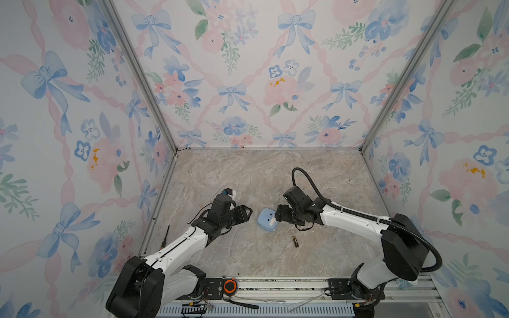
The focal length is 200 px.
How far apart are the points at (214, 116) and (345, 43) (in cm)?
70.4
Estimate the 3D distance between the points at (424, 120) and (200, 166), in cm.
109.6
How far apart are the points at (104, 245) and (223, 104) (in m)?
0.788
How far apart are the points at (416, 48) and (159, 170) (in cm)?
134.9
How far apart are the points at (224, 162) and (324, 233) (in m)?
0.656
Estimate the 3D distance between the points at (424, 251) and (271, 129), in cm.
89.1
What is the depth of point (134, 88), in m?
0.889
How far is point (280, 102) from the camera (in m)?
1.033
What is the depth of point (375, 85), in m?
0.952
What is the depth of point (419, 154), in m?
0.841
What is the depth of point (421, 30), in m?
0.782
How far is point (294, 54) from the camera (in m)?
0.863
